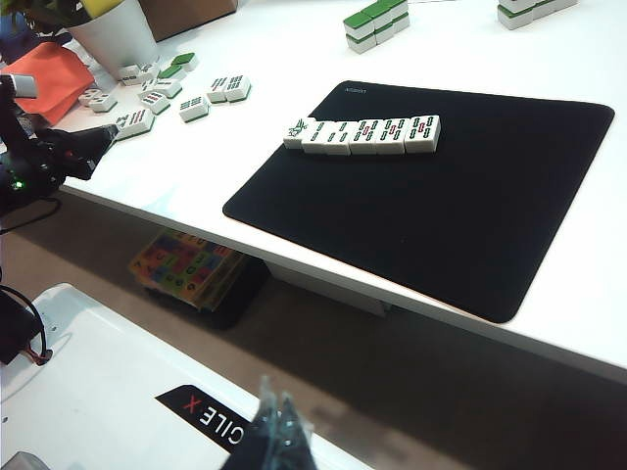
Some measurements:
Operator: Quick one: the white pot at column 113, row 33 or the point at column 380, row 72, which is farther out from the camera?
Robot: The white pot at column 113, row 33.
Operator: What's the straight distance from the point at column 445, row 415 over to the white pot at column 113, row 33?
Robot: 109.5 cm.
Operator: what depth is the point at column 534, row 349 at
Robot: 35.0 cm.
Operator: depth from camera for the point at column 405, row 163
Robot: 51.3 cm.
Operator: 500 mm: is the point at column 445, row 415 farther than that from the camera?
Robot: Yes.
